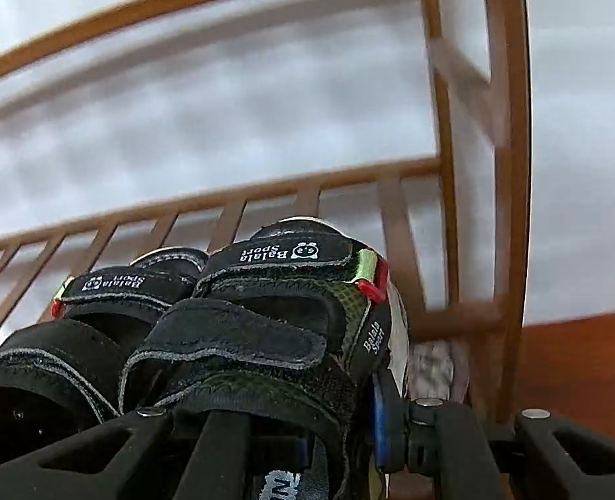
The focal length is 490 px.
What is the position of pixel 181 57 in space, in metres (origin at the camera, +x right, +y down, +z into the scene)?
(-0.125, -0.186, 0.442)

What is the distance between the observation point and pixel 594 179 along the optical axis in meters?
0.462

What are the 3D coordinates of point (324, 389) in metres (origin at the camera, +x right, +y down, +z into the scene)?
(0.003, 0.029, 0.100)

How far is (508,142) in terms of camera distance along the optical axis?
7.91 inches

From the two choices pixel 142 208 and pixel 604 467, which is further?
pixel 142 208

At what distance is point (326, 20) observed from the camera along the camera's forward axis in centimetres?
41.2

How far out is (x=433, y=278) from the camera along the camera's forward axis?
543 millimetres

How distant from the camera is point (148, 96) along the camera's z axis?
466 mm

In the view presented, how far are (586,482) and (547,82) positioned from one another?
1.470 feet

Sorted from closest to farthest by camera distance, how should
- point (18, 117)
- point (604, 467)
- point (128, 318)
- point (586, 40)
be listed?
point (604, 467) → point (128, 318) → point (586, 40) → point (18, 117)

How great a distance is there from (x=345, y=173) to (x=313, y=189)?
0.035 m

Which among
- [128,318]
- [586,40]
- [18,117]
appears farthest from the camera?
[18,117]

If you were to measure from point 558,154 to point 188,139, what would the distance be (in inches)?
14.99

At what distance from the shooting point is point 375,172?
45.2 centimetres

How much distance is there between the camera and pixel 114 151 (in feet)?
1.644

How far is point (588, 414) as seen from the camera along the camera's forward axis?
1.469ft

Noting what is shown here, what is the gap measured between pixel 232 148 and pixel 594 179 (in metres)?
0.385

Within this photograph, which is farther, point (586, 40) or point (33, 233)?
point (33, 233)

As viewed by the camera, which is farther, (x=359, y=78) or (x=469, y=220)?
(x=469, y=220)

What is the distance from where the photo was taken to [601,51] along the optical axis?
388 mm

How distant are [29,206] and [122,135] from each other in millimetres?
176

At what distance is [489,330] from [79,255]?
0.508 m

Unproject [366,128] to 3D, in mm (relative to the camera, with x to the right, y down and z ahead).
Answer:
(56, -118, 464)
